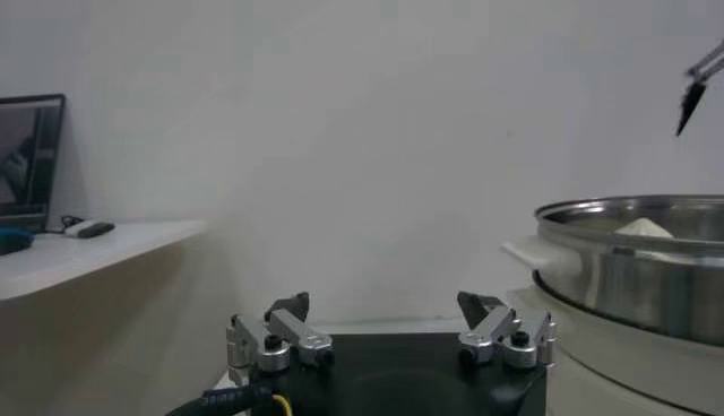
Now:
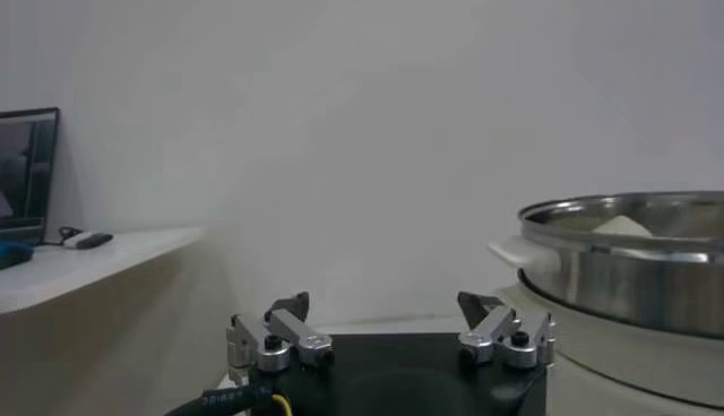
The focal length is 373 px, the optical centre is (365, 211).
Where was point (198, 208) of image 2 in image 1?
[202, 200]
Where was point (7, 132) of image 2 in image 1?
[11, 118]
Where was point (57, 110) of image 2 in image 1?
[62, 96]
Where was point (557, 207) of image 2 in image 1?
[576, 207]
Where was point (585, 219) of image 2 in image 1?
[605, 221]
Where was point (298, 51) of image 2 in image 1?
[308, 43]
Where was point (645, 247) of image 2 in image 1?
[672, 250]
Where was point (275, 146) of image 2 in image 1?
[282, 139]
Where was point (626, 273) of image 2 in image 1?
[651, 277]
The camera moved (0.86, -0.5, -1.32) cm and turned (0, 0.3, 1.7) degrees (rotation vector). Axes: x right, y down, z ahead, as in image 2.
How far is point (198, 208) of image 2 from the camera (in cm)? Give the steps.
In image 1: (202, 200)
Lens distortion: small
Corrected for the turn = (202, 200) rotated by (0, -0.3, -1.7) degrees = (199, 205)
Disparity in y = 205 − 208 = -3 px, too small to triangulate
Depth ≈ 67.5 cm
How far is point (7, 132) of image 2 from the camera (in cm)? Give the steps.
In image 1: (11, 118)
Lens distortion: small
Corrected for the turn = (11, 118) rotated by (0, -0.3, -1.7) degrees = (5, 128)
Disparity in y = 128 − 132 = -4 px, too small to triangulate
Depth ≈ 65.0 cm
